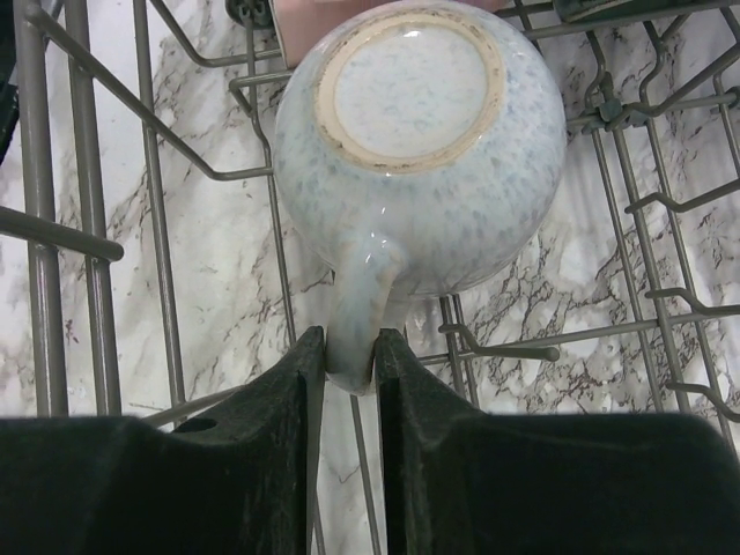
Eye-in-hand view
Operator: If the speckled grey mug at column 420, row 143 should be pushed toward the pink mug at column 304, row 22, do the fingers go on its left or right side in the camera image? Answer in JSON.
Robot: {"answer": "right"}
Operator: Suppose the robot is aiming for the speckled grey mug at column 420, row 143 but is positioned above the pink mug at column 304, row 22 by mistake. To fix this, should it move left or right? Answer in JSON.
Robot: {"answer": "right"}
